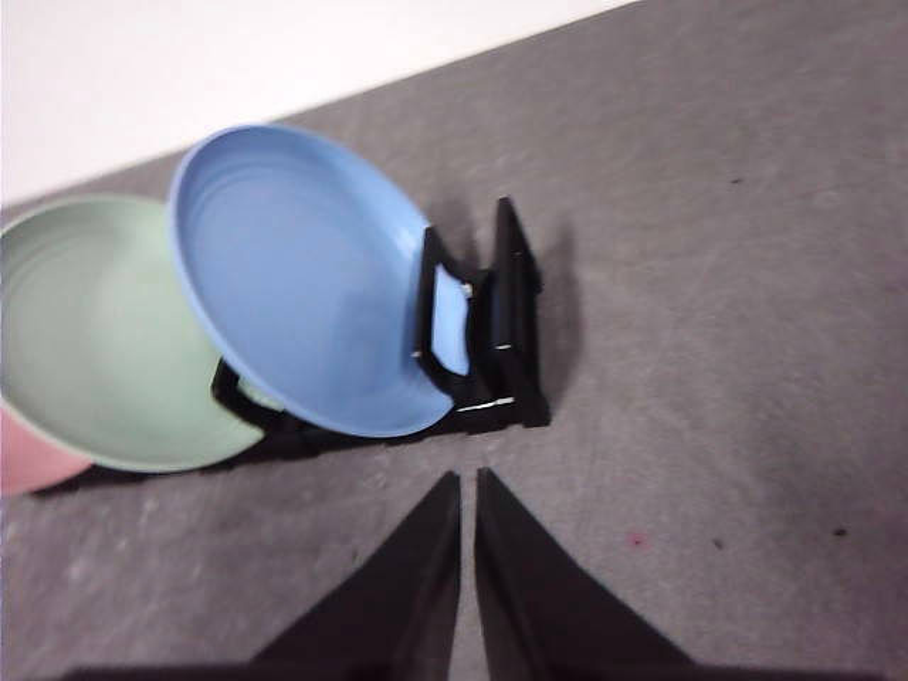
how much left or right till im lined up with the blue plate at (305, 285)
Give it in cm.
9.3 cm left

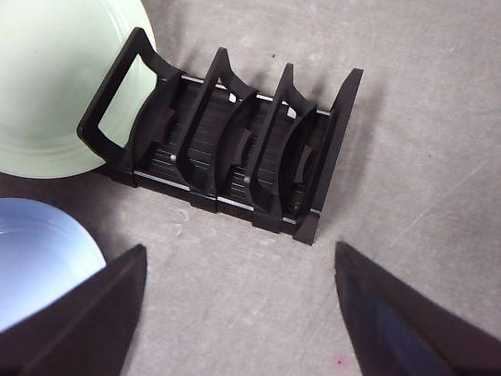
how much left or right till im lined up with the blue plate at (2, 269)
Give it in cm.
19.2 cm left

